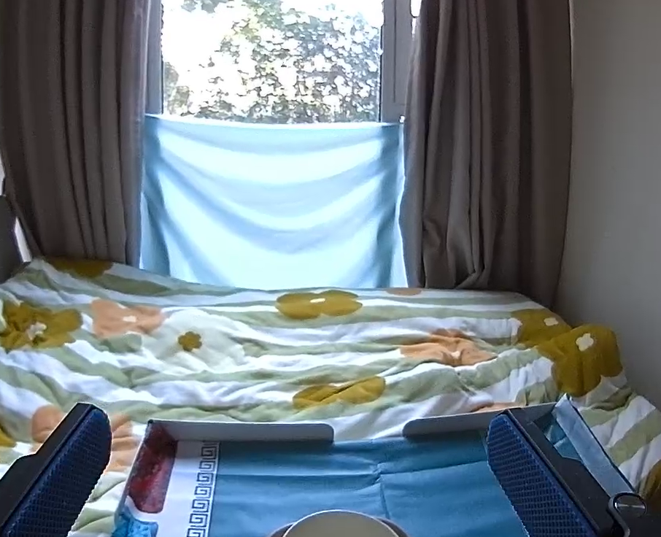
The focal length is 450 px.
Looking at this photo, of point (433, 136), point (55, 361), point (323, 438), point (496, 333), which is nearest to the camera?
point (323, 438)

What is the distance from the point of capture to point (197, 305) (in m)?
1.37

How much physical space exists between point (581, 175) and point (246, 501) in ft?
5.03

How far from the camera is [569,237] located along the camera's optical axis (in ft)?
5.06

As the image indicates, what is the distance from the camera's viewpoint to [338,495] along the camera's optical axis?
0.52 meters

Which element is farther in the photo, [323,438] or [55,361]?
[55,361]

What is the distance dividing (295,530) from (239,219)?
143.4 cm

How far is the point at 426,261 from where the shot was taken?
1.70m

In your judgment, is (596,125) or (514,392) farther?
(596,125)

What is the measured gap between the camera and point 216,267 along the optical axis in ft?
5.64

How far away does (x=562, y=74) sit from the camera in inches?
55.44

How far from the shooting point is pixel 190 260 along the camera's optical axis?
1.71m

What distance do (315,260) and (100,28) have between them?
3.914ft

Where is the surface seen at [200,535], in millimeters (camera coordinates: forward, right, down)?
(440, -147, 310)

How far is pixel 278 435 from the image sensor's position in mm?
601

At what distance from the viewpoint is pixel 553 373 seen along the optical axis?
103.8 cm

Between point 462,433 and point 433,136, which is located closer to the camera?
point 462,433

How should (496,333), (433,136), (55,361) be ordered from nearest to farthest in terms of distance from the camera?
(55,361)
(496,333)
(433,136)

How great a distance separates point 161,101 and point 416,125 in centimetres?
94.1

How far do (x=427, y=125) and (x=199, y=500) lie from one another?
1396mm

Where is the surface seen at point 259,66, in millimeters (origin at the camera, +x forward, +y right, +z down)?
(1556, -257, -762)

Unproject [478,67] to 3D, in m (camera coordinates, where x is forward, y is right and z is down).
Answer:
(1.373, 0.515, -0.686)

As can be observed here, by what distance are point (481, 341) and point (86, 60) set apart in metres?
1.57
